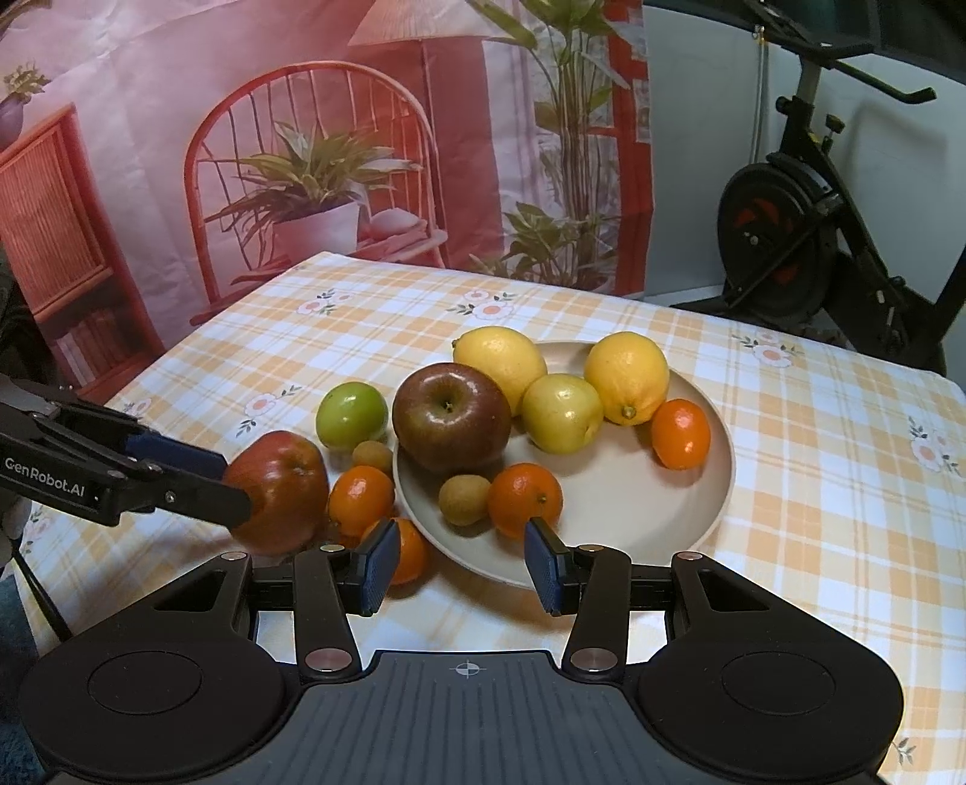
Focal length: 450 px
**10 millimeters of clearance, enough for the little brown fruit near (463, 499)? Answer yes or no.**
No

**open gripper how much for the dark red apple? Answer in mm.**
63 millimeters

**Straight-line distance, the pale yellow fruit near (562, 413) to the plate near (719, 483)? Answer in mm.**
95 millimeters

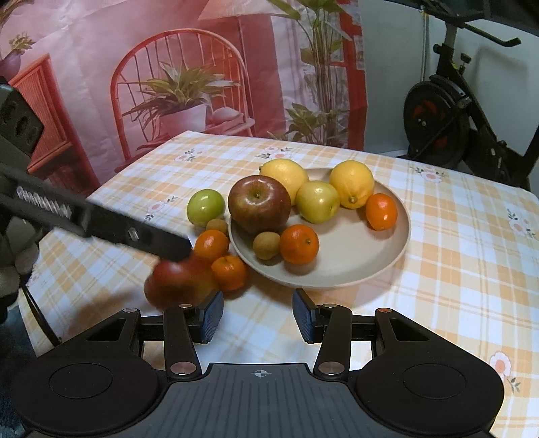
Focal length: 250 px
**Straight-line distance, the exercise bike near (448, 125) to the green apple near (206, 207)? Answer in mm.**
1188 millimeters

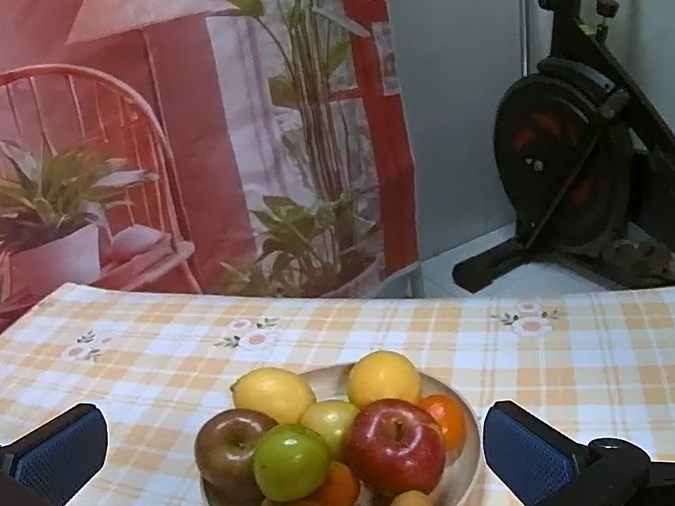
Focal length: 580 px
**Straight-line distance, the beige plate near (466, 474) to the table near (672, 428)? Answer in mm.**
164 millimeters

